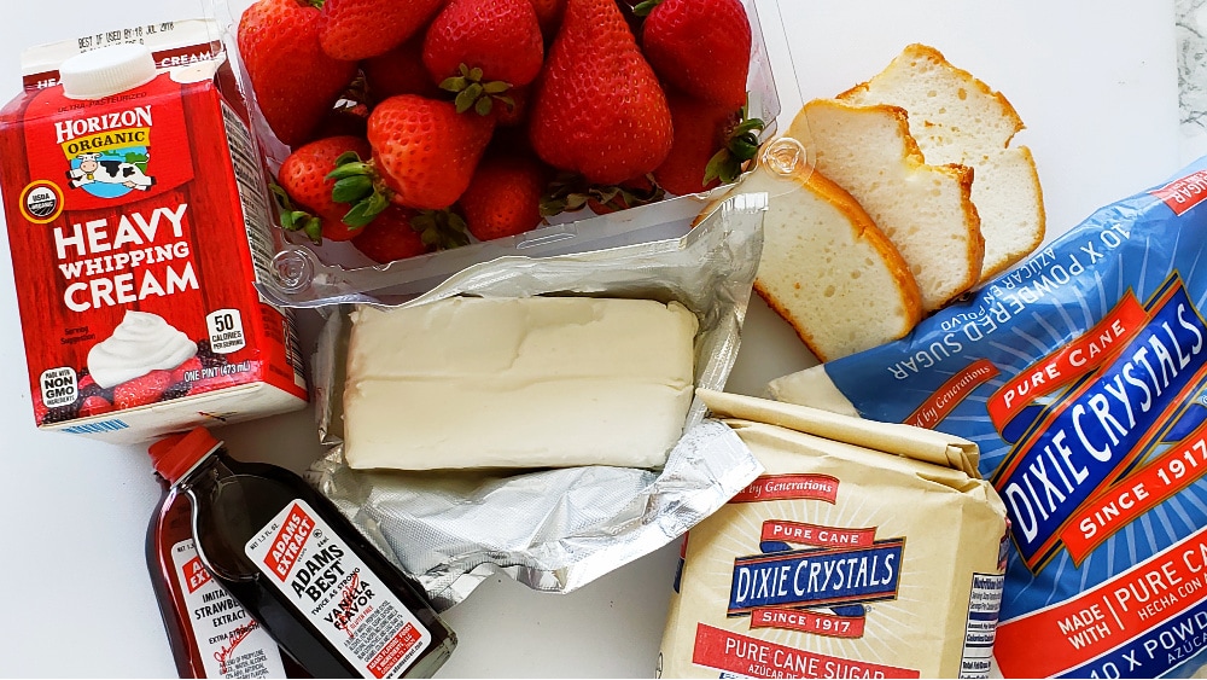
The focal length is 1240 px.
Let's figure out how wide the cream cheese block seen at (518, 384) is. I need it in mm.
roughly 55 mm

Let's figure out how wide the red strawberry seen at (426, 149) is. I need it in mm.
roughly 33 mm

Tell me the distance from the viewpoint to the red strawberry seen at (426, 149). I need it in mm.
roughly 356 mm

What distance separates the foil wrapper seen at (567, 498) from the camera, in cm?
roughly 40.8 cm

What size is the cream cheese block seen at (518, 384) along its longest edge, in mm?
roughly 115 mm

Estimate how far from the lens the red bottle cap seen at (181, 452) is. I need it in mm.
roughly 391 mm

